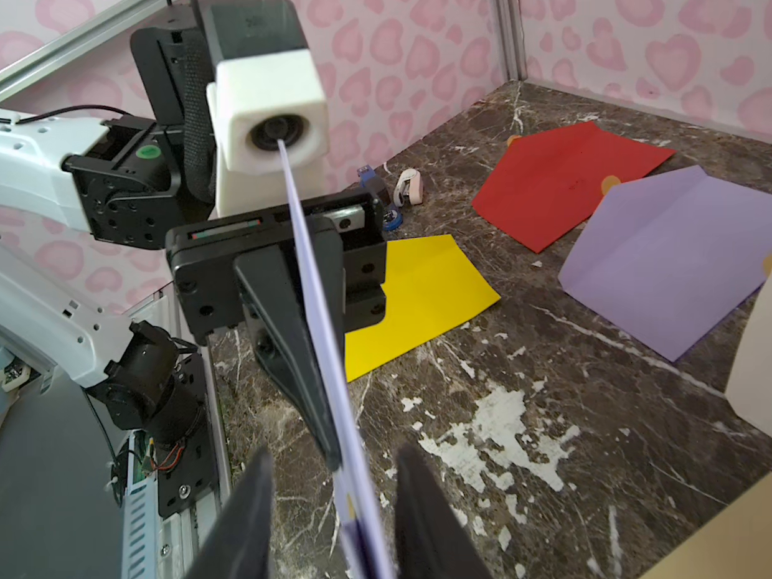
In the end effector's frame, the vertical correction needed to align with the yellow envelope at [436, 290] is 20.5 cm down.
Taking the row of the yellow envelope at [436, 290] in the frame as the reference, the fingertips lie below it.
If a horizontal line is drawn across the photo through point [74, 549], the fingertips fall above it.
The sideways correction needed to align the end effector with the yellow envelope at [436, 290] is 13.0 cm right.
